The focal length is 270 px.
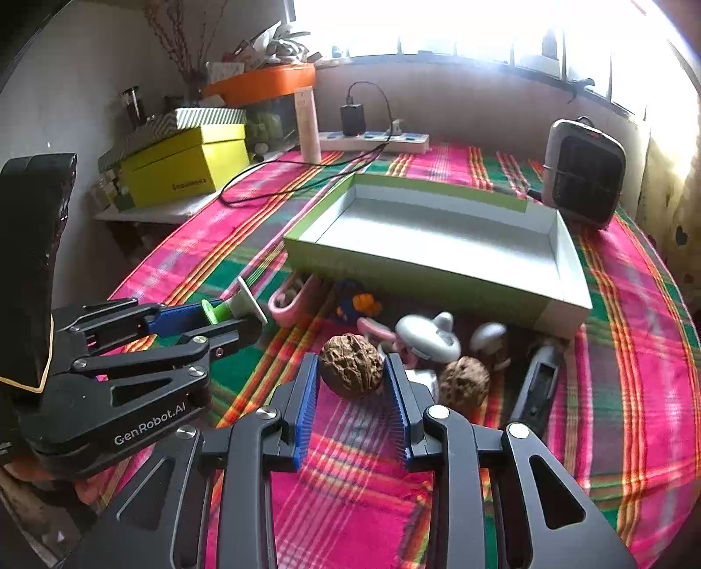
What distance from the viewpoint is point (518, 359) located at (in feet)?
0.50

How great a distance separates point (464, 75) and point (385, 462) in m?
0.71

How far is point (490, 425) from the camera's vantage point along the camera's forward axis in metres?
0.13

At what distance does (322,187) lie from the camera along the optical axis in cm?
35.9

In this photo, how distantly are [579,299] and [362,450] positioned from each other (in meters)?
0.18

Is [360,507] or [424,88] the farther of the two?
[424,88]

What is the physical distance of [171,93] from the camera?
24.75 inches

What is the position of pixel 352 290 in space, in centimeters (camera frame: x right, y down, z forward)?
(0.3, -0.2, 18.9)

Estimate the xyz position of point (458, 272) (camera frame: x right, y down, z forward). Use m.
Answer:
(0.069, -0.013, 0.159)

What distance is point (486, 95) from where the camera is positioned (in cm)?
43.5

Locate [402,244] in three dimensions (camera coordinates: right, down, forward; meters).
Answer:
(0.050, -0.046, 0.244)

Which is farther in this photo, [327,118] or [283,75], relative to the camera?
[327,118]

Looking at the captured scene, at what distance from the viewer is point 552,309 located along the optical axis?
0.459 ft

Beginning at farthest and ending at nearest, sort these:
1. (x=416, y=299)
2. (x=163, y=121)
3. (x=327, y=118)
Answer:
(x=327, y=118) → (x=163, y=121) → (x=416, y=299)

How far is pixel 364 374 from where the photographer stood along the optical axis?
4.20 inches

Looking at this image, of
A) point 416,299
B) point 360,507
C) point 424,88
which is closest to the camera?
point 360,507

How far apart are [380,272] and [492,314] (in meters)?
0.09

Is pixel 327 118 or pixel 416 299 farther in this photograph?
pixel 327 118

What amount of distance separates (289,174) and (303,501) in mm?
443

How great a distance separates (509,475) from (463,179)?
1.251 ft

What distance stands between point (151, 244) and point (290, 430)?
2.918 ft

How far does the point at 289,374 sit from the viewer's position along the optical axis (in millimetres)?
165

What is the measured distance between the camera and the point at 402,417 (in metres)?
0.08
